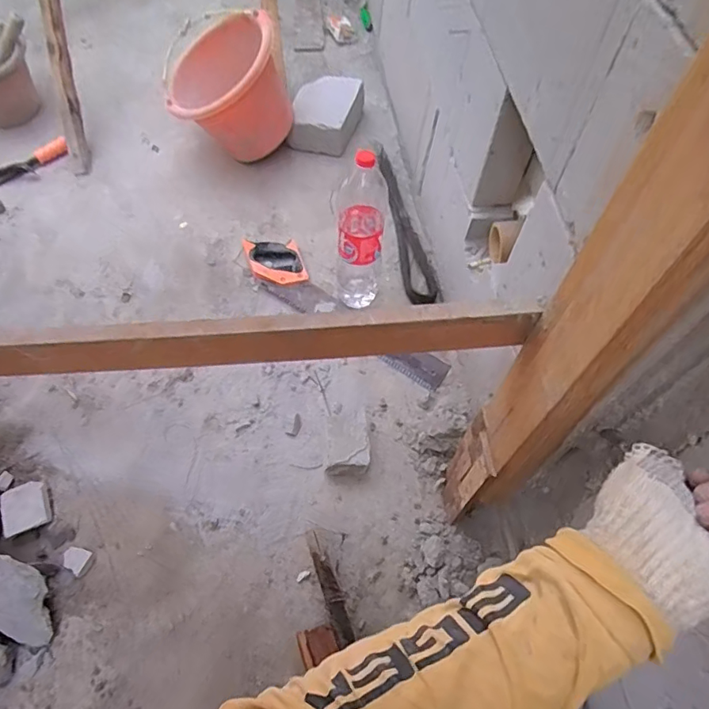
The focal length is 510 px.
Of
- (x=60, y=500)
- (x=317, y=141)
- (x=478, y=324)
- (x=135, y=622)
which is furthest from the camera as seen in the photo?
(x=317, y=141)

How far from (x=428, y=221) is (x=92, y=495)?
0.88 metres

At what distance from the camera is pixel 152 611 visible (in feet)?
2.45

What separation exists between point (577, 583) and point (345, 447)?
59.0 cm

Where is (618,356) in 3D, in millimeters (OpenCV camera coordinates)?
(202, 4, 419)

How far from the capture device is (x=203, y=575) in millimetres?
785

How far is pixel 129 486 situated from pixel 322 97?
981mm

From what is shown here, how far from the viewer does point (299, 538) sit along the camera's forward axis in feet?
2.68

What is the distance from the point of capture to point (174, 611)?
29.55 inches

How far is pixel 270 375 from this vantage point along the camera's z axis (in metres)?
0.99

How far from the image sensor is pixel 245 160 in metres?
1.22

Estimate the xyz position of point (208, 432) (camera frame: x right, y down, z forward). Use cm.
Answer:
(-27.4, 14.8, 92.4)

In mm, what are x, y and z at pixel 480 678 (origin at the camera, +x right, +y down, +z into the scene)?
(71, 185, 277)

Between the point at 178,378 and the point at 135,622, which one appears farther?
the point at 178,378

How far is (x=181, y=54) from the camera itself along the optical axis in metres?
1.20

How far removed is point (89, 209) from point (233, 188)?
0.34m

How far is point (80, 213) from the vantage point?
119.4 centimetres

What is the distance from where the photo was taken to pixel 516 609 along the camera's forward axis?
0.29 m

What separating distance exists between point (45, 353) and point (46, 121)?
3.967ft

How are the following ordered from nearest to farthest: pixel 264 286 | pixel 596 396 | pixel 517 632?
1. pixel 517 632
2. pixel 596 396
3. pixel 264 286

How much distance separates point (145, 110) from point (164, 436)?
0.92 m

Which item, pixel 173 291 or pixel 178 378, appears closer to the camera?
pixel 178 378

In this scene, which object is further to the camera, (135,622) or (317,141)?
(317,141)
